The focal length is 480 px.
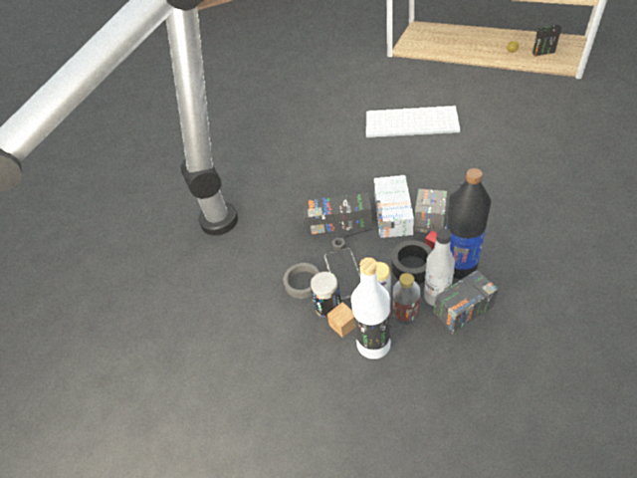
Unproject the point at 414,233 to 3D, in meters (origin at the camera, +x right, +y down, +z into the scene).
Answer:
(0.262, -0.015, 1.302)

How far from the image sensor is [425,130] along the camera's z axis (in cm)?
156.0

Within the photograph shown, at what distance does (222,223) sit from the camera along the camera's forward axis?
136.7 centimetres

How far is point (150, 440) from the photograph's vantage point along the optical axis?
3.344 feet

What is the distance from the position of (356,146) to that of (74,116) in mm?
1170

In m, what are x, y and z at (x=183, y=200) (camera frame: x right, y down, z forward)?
(-0.424, -0.121, 1.503)

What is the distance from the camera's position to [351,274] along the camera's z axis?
122.8 centimetres

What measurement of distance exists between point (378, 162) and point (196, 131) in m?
0.600

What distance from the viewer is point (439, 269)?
104.0cm

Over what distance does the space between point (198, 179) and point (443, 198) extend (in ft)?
2.104

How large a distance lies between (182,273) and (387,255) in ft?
1.836

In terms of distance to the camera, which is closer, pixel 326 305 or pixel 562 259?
pixel 326 305

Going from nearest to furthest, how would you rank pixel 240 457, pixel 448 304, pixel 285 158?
pixel 240 457, pixel 448 304, pixel 285 158

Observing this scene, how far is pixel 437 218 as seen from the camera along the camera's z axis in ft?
4.088

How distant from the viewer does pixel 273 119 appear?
1731mm

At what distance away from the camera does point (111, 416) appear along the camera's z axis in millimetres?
1065

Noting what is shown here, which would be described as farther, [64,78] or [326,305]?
[326,305]
